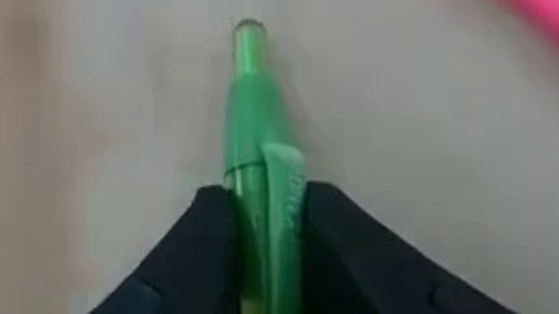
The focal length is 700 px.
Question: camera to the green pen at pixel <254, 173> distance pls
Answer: The range from the camera to the green pen at pixel <254, 173> is 10.5 cm.

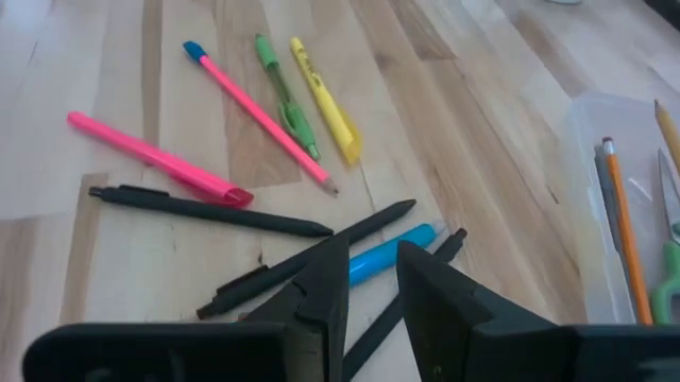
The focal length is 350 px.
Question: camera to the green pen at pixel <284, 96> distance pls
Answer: The range from the camera to the green pen at pixel <284, 96> is 26.5 cm.

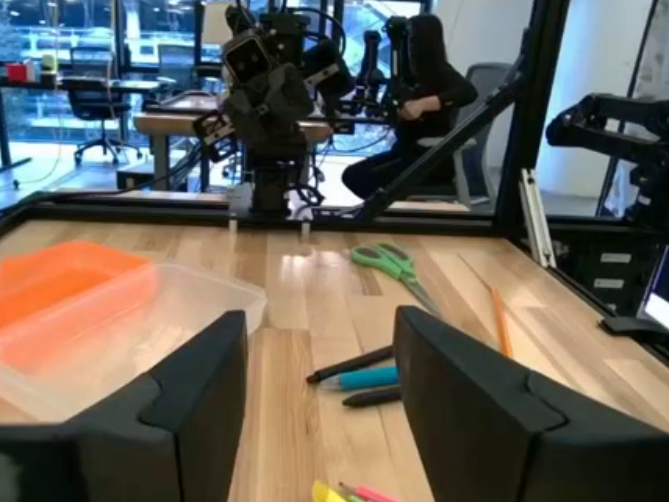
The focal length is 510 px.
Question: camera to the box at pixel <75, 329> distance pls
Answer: The range from the camera to the box at pixel <75, 329> is 42.2 cm.

